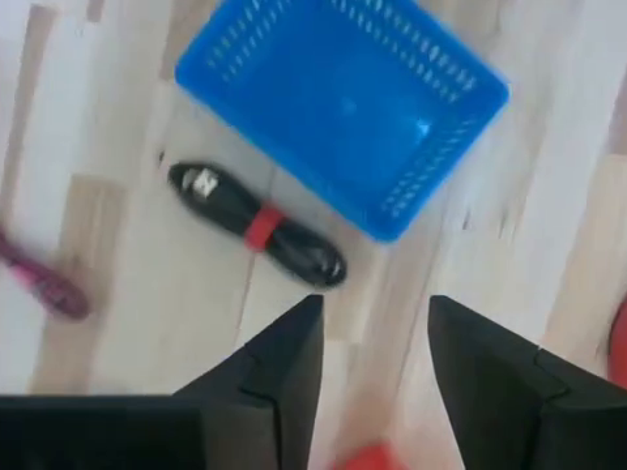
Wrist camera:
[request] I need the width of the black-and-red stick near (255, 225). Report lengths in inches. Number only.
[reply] 1.2
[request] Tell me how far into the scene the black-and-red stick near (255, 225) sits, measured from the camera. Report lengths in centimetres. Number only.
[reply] 27.0
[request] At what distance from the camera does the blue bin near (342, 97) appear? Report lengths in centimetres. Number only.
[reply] 28.7
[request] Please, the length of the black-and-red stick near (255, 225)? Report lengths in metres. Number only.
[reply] 0.133
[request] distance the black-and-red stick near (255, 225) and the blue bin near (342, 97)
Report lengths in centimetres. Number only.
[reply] 10.5
